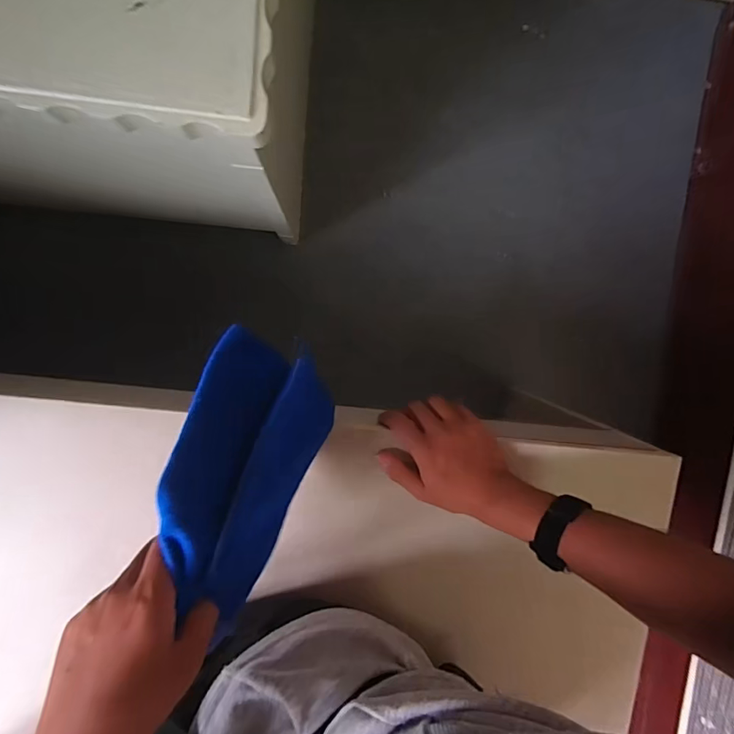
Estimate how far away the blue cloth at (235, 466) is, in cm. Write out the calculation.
Opposite edges: (307, 358), (179, 625)
Real span ≈ 24.4 cm
Span in the image = √((307 - 179)² + (625 - 358)²) = 296 px
Focal length ≈ 460 px
Depth = focal length × real span / span in the image = 460 × 24.4 / 296 = 37.9 cm
